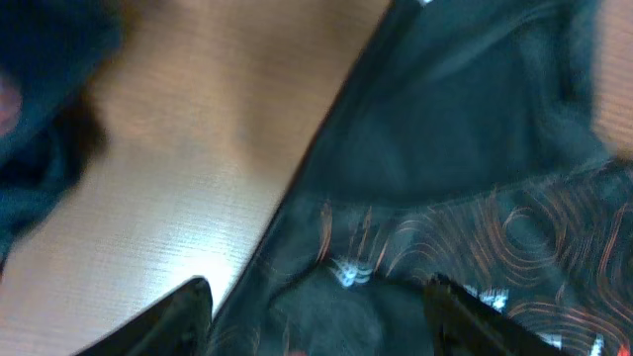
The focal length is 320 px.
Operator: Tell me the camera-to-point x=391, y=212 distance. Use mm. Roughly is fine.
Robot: 223 millimeters.
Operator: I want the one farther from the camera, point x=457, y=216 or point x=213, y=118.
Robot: Point x=457, y=216.
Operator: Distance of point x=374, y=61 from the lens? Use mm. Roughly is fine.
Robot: 214 millimeters.
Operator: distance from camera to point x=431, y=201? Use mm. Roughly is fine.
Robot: 227 millimeters.
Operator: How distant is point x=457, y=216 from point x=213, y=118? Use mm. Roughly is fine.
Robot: 181 millimeters.
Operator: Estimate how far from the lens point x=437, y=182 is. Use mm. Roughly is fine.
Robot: 227 millimeters.
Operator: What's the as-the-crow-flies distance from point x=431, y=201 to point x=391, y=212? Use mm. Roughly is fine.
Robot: 31 millimeters.
